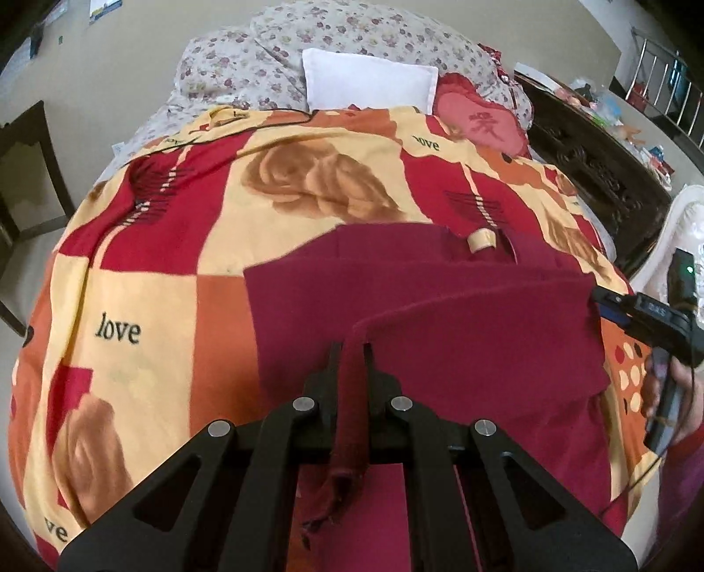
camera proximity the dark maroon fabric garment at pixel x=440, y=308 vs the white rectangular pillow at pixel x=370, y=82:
The dark maroon fabric garment.
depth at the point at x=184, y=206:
266 millimetres.
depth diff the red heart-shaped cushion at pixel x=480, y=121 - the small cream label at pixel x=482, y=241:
445 millimetres.
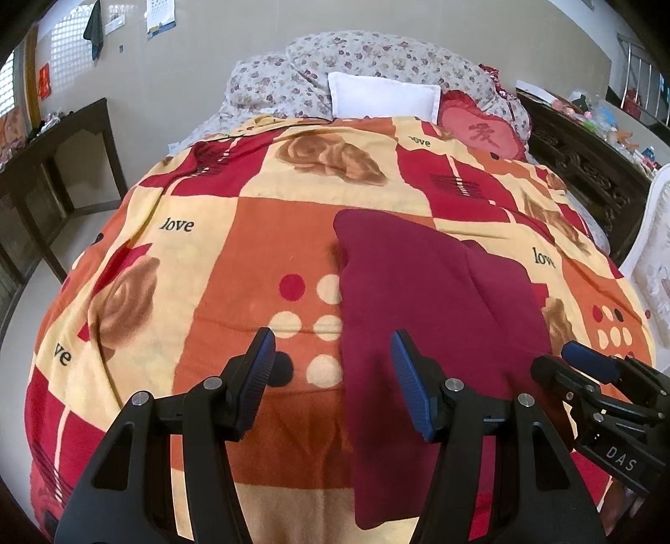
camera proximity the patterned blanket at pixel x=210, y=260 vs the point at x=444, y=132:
The patterned blanket at pixel x=210, y=260.
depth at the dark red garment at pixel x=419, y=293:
192 millimetres.
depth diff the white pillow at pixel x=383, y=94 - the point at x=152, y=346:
529 millimetres.
